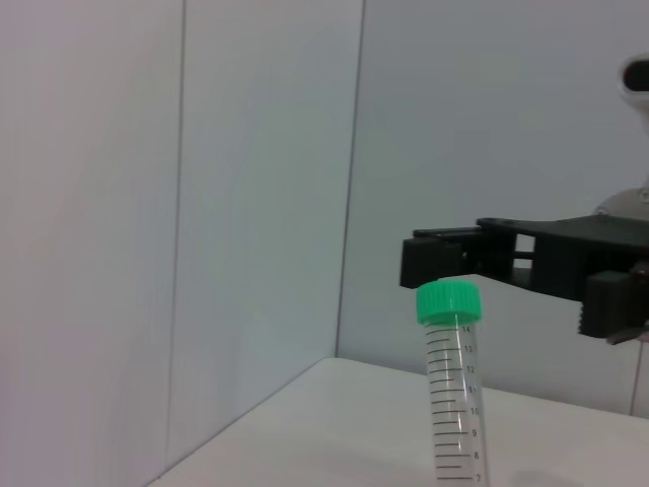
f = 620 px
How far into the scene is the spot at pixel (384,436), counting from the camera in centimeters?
About 64.3 centimetres
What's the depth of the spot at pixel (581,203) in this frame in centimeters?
About 75.9 centimetres
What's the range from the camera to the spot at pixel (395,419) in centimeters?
About 69.0 centimetres
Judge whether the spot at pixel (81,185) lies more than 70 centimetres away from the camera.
No
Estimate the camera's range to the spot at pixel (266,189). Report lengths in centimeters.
About 63.9 centimetres
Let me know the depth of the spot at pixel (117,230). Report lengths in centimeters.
About 44.1 centimetres
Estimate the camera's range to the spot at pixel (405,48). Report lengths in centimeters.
About 81.1 centimetres
